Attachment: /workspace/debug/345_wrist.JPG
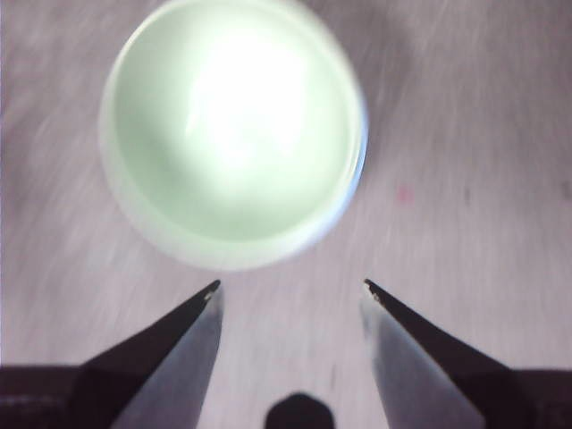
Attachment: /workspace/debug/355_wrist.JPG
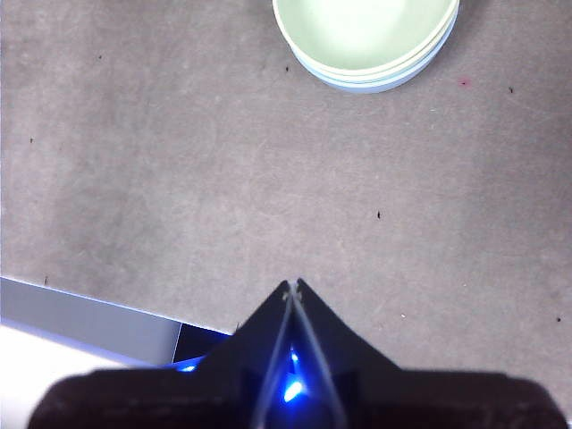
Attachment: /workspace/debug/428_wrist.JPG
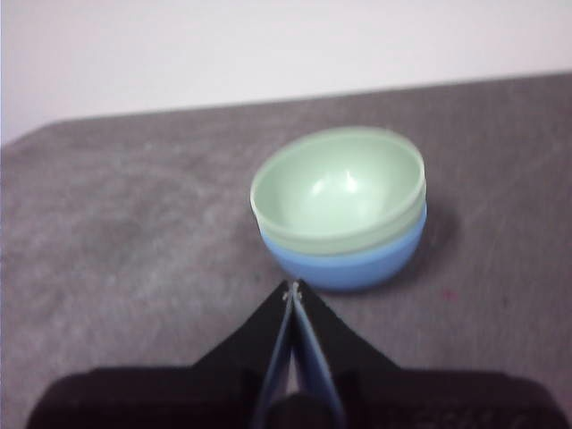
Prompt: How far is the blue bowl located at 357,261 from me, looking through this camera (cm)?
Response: 27.9 cm

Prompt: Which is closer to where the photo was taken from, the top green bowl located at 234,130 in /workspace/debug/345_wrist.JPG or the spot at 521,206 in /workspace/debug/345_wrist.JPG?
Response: the spot at 521,206 in /workspace/debug/345_wrist.JPG

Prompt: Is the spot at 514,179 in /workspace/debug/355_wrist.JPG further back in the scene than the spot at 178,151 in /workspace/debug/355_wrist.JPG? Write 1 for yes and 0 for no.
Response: 0

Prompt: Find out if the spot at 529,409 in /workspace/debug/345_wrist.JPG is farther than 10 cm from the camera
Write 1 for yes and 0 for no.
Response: 0

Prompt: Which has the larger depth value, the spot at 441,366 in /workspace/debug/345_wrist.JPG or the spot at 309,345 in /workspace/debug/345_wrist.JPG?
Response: the spot at 309,345 in /workspace/debug/345_wrist.JPG

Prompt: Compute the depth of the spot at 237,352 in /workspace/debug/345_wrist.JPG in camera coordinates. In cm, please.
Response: 29.1 cm

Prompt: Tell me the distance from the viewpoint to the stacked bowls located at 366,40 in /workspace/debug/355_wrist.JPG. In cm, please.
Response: 36.5 cm

